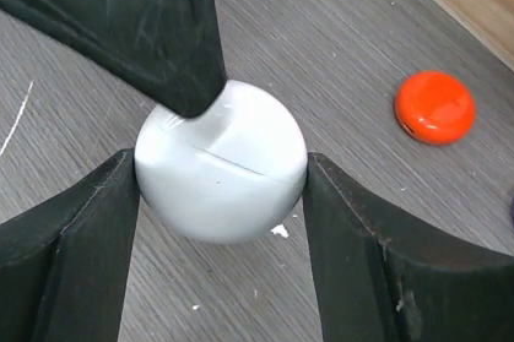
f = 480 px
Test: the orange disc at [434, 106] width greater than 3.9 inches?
No.

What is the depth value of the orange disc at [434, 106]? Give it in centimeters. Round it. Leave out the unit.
30

